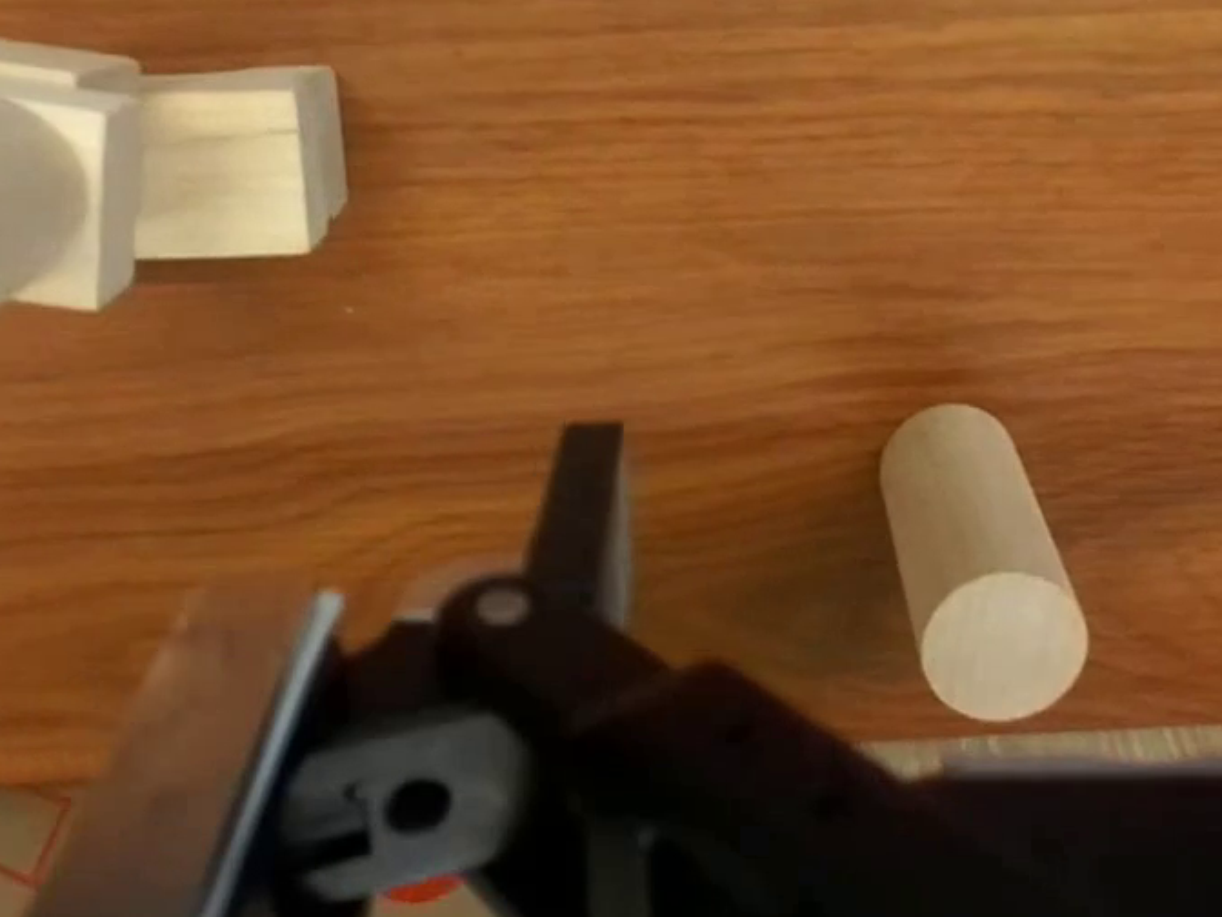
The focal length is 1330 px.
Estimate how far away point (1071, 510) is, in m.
0.312
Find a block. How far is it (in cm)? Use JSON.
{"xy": [248, 168], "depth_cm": 23.2}
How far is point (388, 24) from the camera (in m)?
0.269
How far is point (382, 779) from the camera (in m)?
0.110
